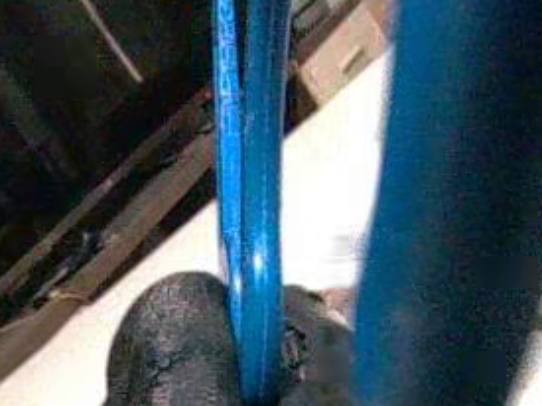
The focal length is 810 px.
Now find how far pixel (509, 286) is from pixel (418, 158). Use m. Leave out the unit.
0.011
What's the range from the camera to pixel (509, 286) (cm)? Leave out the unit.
5.7
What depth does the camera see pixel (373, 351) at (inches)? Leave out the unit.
2.5
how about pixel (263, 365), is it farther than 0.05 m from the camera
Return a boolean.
True
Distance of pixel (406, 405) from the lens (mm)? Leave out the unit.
63
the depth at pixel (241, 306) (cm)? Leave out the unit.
7.9
